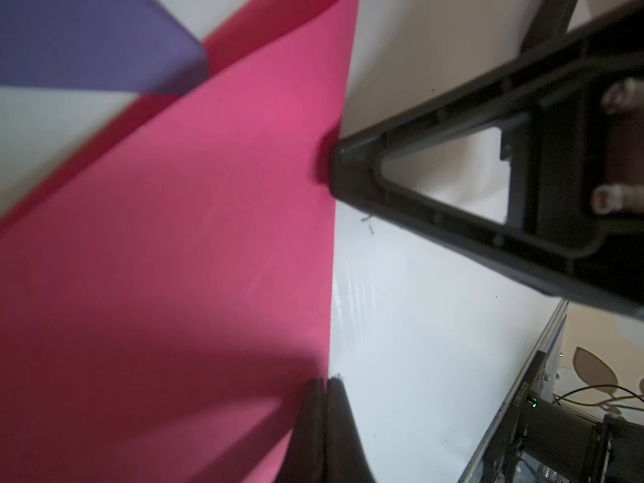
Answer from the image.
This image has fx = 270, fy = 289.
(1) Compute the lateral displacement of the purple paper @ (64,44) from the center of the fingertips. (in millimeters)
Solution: Best guess: 44 millimeters to the left.
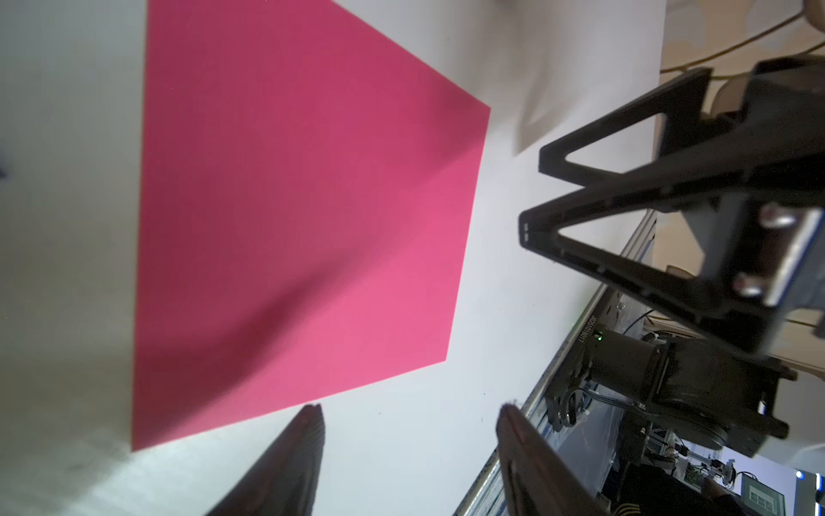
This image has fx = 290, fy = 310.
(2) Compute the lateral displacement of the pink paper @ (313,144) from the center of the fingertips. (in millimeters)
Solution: Best guess: 36 millimeters to the left.
